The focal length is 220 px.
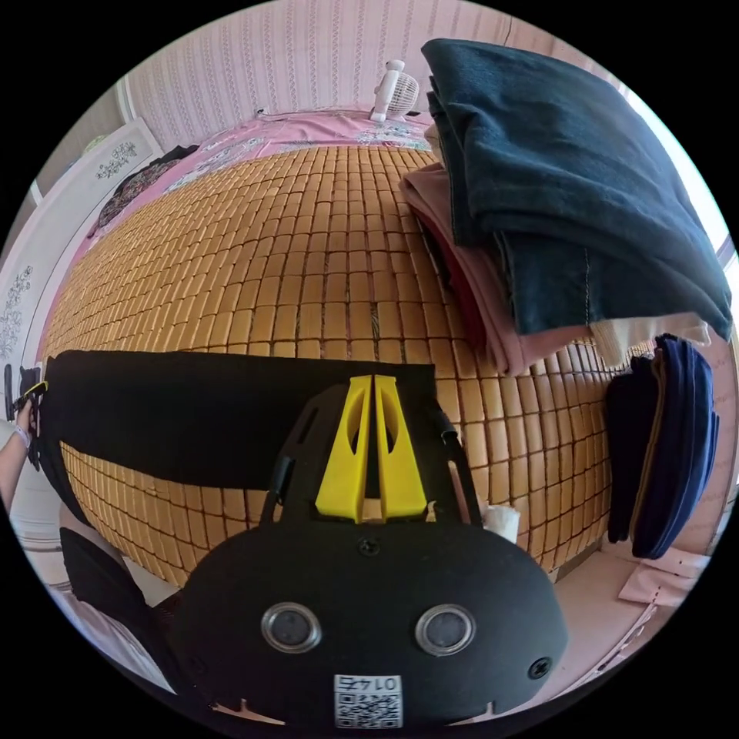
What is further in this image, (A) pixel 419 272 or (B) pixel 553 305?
(A) pixel 419 272

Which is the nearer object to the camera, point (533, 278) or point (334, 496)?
point (334, 496)

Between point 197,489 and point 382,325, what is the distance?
0.224m

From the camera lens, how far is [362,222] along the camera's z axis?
0.231 m

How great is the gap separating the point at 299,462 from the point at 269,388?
0.383 ft

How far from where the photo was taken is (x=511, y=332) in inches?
5.20

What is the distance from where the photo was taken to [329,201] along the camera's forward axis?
24.4 cm

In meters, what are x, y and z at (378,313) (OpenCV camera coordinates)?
(0.007, -0.058, 0.191)

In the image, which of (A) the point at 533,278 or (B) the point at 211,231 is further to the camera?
(B) the point at 211,231

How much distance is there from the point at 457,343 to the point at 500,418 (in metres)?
0.078

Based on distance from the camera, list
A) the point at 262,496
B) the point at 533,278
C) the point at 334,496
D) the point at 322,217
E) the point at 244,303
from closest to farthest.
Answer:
1. the point at 334,496
2. the point at 533,278
3. the point at 262,496
4. the point at 244,303
5. the point at 322,217

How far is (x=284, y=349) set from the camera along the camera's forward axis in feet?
0.580

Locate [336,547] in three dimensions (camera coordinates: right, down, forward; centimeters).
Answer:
(-0.8, 4.2, 4.3)

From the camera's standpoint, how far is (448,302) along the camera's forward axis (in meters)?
0.198

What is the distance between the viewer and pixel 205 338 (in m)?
0.176

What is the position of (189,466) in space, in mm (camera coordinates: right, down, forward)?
(-161, 79, 141)

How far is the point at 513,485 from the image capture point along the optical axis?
15.4 centimetres

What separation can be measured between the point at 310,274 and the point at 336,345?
0.287ft

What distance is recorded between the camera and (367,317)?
0.622ft

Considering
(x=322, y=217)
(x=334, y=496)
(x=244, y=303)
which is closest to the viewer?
(x=334, y=496)

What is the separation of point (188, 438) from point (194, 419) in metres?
0.018

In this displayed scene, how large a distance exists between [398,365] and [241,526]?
0.627 ft

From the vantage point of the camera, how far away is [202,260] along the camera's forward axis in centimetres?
21.4
